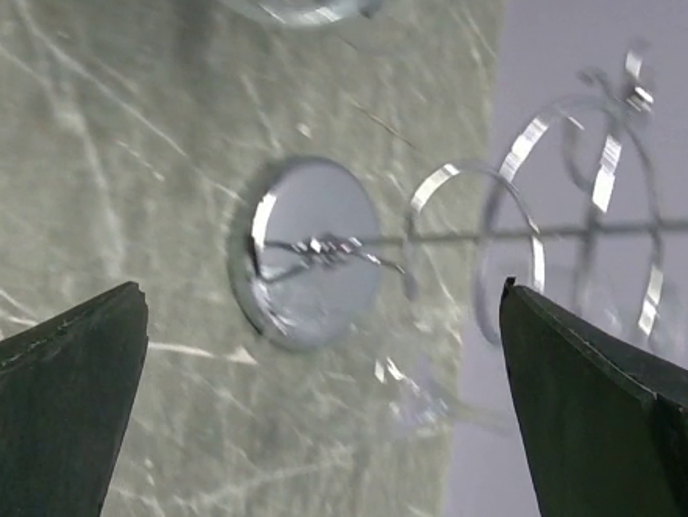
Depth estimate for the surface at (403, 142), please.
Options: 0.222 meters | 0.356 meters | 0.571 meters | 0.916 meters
0.571 meters
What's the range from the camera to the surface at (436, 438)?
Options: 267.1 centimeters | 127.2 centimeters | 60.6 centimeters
60.6 centimeters
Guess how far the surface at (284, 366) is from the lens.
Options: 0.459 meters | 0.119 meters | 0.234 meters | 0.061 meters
0.459 meters
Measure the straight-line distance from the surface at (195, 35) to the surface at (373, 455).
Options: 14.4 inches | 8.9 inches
14.4 inches
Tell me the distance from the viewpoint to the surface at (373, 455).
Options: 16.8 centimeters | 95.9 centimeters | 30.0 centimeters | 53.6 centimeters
53.6 centimeters
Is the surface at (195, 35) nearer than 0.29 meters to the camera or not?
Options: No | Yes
No
